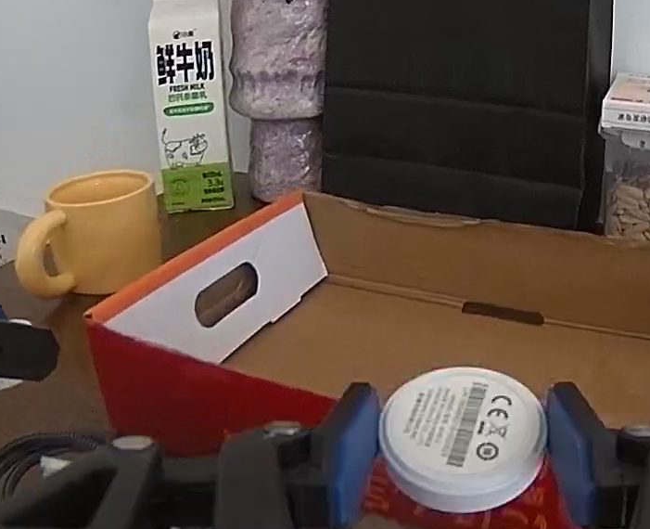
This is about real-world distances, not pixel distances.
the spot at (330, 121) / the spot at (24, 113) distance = 0.715 m
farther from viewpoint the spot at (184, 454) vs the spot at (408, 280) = the spot at (408, 280)
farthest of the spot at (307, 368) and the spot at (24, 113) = the spot at (24, 113)
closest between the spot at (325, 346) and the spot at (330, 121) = the spot at (325, 346)
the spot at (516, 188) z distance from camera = 0.572 m
